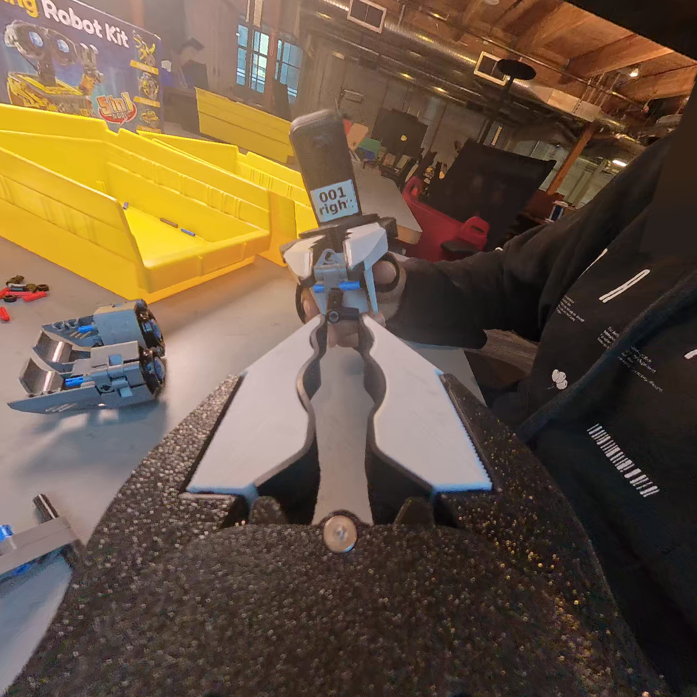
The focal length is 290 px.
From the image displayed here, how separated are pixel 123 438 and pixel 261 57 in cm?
534.8

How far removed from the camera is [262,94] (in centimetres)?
354.7

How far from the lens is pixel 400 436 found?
75 mm

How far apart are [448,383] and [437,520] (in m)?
0.041

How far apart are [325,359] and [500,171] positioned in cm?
127.4

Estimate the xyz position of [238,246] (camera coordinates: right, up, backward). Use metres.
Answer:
(-0.135, 0.125, -0.357)

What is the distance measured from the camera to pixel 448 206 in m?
1.271

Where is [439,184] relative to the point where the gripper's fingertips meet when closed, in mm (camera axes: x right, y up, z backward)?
(415, 729, -1177)

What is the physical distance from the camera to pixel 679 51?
9.382 ft

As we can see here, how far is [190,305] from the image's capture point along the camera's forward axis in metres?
0.316

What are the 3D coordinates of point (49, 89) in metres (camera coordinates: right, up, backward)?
(-0.434, 0.375, -0.424)

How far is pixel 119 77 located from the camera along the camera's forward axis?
479 millimetres

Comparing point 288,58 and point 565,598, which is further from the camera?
point 288,58

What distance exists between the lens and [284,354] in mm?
105

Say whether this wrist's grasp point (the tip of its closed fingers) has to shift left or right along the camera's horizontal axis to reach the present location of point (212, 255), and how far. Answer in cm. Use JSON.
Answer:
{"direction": "left", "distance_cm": 14.9}

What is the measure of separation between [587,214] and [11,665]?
47.8cm

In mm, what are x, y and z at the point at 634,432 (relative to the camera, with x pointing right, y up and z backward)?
(175, -51, -179)

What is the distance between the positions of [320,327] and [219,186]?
0.395 metres

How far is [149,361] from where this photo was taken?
194mm

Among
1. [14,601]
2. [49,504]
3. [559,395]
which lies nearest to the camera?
[14,601]

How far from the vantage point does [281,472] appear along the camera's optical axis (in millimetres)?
66

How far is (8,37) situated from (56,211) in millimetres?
356

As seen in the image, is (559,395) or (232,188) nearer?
(559,395)

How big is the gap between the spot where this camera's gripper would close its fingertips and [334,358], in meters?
0.170

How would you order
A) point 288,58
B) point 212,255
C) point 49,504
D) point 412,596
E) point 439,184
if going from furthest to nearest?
point 288,58 > point 439,184 > point 212,255 > point 49,504 > point 412,596

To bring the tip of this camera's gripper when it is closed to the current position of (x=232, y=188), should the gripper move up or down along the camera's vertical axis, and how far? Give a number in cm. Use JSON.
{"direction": "up", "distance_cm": 20.6}

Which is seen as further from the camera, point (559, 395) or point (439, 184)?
point (439, 184)
